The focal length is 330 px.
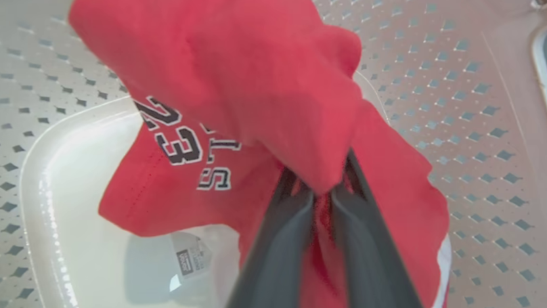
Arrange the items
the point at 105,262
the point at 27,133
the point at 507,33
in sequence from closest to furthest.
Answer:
the point at 507,33, the point at 27,133, the point at 105,262

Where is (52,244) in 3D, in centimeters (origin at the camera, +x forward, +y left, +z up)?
(22.9, 13.5, -5.5)

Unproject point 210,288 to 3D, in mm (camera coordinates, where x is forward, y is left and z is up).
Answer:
(230, 40, -87)

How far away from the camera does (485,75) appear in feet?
0.44

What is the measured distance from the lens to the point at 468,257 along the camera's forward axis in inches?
6.99

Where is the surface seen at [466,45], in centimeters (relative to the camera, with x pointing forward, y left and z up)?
(13.6, -8.7, 4.9)

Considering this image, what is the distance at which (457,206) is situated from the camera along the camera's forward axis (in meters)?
0.18

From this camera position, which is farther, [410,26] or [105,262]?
[105,262]

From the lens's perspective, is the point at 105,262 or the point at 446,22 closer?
the point at 446,22

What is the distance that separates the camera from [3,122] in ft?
0.62

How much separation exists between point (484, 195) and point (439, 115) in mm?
48

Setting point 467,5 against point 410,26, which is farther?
point 410,26

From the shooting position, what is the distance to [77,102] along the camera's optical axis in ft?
0.66

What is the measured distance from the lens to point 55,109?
0.656 feet

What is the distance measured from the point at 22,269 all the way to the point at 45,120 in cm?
9.0

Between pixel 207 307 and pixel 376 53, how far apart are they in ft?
0.63

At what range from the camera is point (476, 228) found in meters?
0.17

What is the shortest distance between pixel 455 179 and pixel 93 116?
21.9 cm

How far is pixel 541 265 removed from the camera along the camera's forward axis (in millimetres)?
134

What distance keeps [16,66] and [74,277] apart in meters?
0.14

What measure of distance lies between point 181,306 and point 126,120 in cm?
12.4

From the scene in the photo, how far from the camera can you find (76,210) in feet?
0.76

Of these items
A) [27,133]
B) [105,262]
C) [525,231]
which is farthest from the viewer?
[105,262]
